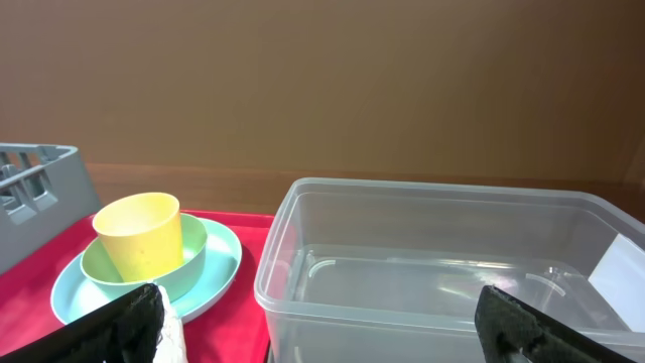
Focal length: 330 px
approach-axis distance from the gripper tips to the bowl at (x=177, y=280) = 6.6 in
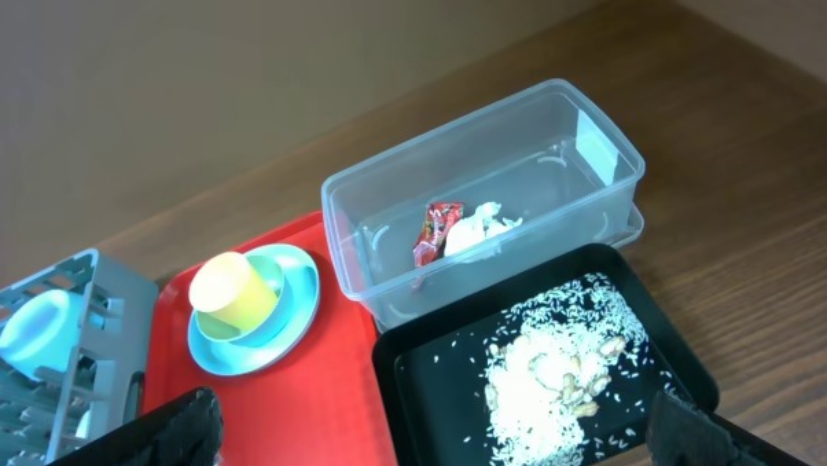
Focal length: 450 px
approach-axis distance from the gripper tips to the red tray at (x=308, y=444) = 10.0 in
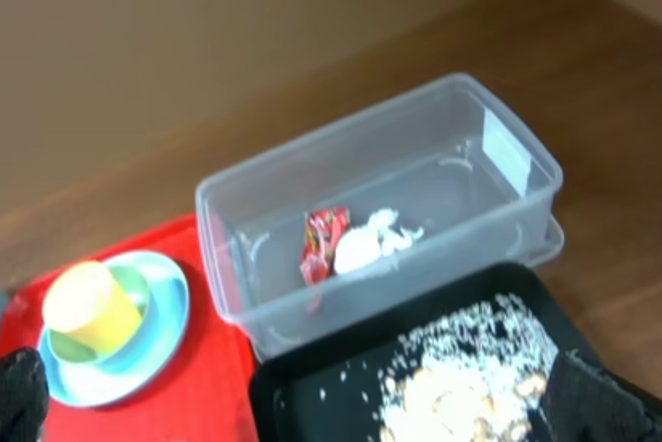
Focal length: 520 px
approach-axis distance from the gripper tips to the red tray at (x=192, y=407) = 11.3 in
